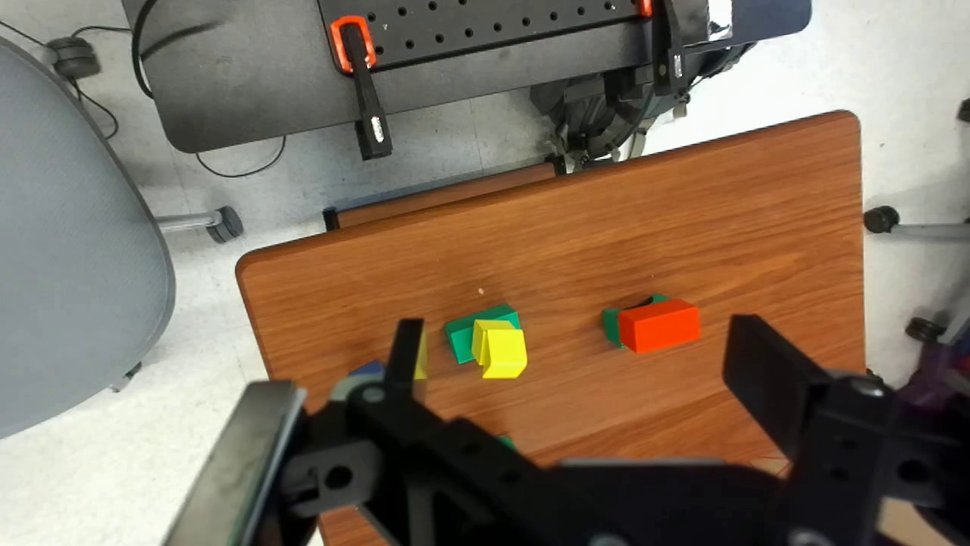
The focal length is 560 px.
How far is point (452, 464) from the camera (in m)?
0.09
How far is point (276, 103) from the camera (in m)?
0.46
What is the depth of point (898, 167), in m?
1.61
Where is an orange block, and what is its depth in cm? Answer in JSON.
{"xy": [658, 324], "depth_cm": 49.0}
